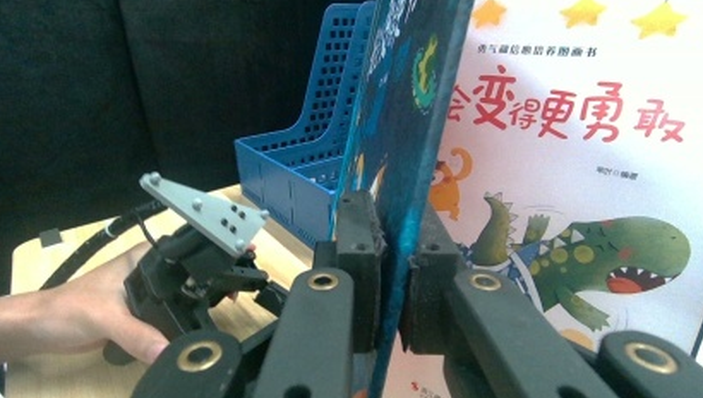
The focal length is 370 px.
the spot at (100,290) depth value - 24.6 cm
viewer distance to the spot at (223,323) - 33.4 cm
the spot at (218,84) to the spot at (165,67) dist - 16.3 cm
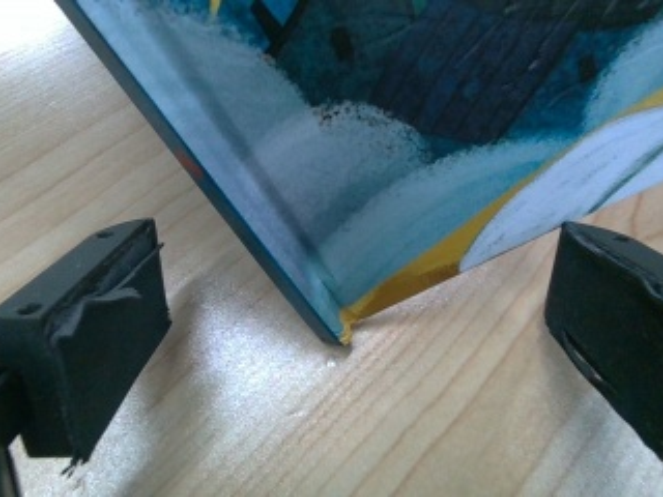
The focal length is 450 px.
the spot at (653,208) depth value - 12.0 cm
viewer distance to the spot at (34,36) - 14.4 cm
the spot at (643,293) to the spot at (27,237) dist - 13.2 cm
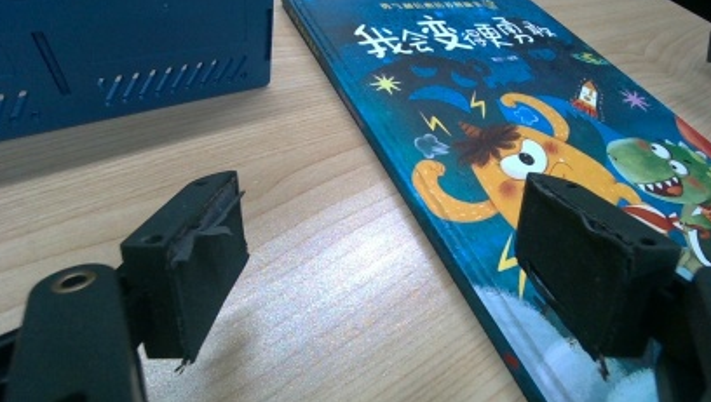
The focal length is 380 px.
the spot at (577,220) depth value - 7.9 cm
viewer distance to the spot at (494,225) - 16.3 cm
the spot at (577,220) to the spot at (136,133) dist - 16.7 cm
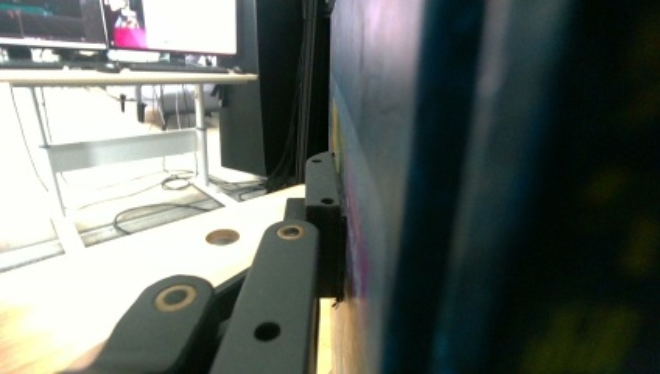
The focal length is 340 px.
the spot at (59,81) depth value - 120.7 cm
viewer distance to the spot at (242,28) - 182.4 cm
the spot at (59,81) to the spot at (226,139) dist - 100.2 cm
